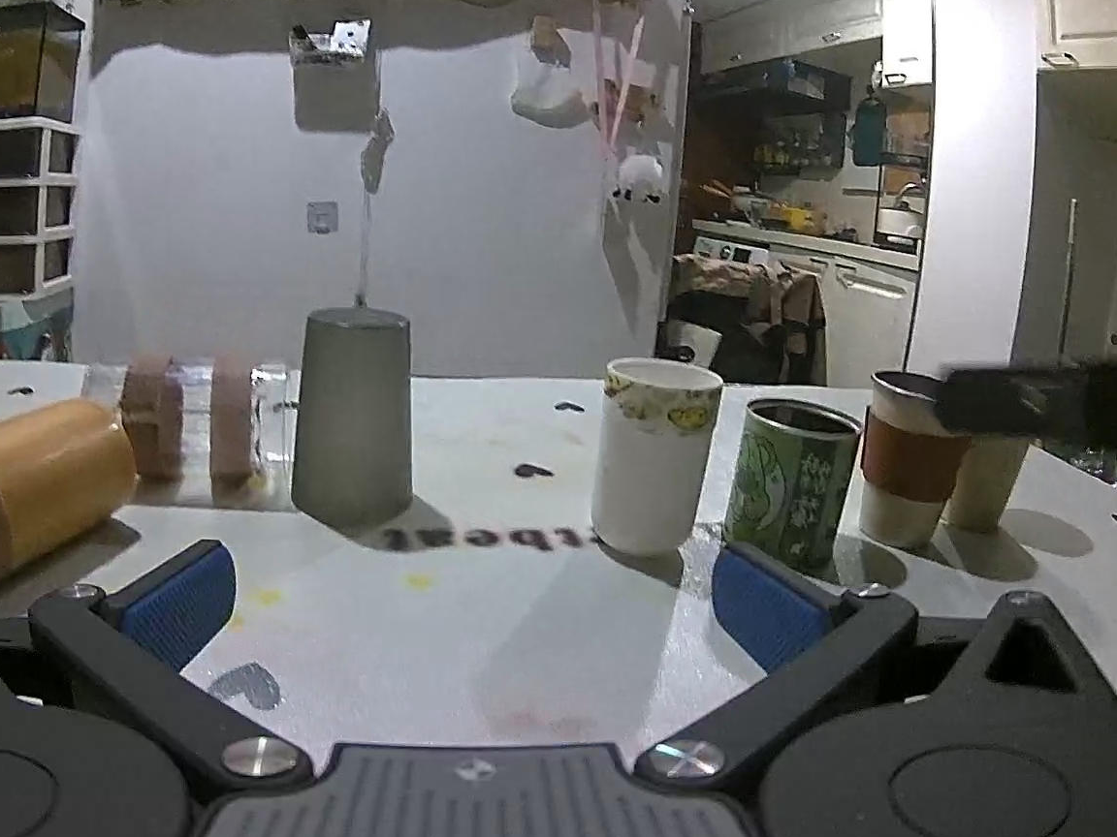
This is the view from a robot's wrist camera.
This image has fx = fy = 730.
To protect a centred gripper from the grey cup located at <352, 416>, on which side should a bumper pad go, right or left?
left
From the camera's view, is it untrue that the grey cup located at <352, 416> is not to the right of the bamboo cup located at <11, 496>?
yes
Would the bamboo cup located at <11, 496> lead if the bamboo cup located at <11, 496> and the grey cup located at <352, 416> got reeled in toward the camera together?
yes
Is the x-value of the white cup located at <655, 467> larger than that of the bamboo cup located at <11, 496> in the image?
yes
